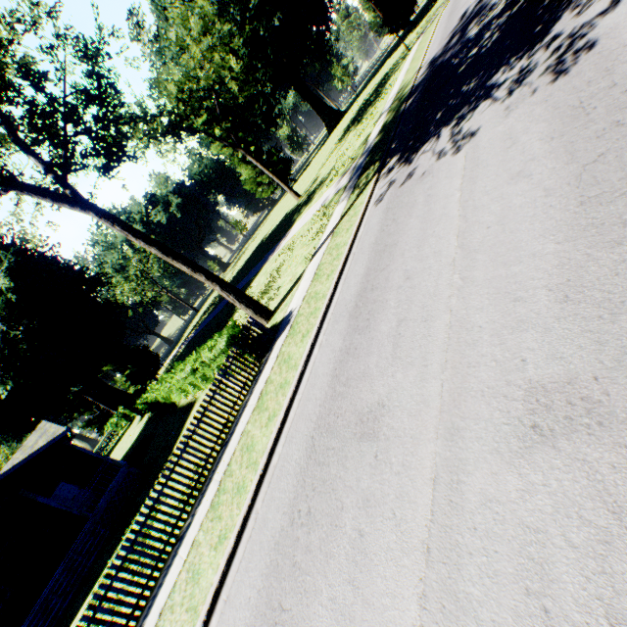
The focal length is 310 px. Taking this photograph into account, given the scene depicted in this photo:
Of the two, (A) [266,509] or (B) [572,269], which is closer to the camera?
(B) [572,269]

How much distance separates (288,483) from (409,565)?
10.3 ft

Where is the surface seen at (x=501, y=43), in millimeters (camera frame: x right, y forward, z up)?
(6714, 11219, 9659)

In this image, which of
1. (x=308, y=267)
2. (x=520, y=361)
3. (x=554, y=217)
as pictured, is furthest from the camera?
(x=308, y=267)

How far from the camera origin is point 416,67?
916 inches

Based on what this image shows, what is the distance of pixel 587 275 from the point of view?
370cm

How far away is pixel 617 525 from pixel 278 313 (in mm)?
12538

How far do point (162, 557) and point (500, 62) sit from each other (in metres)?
17.9

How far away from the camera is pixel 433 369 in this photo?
4777 millimetres

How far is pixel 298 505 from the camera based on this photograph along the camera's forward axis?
5.47m

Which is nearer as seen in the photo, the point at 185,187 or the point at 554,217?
the point at 554,217

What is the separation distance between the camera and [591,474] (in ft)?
8.74

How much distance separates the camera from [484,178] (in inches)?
267

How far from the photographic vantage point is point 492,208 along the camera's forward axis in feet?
19.5

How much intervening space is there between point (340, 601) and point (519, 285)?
469 cm

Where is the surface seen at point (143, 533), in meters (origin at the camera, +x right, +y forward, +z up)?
(-4.47, 8.24, -5.78)

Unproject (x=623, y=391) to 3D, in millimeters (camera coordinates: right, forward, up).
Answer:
(2784, 2814, -699)

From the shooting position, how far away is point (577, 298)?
3.64m

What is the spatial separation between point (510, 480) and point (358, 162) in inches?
792

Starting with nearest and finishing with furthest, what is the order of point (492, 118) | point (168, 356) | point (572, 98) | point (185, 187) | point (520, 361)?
point (520, 361) → point (572, 98) → point (492, 118) → point (168, 356) → point (185, 187)

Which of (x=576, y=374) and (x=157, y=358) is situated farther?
(x=157, y=358)

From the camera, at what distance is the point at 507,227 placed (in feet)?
17.3

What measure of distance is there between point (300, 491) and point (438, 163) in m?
9.46
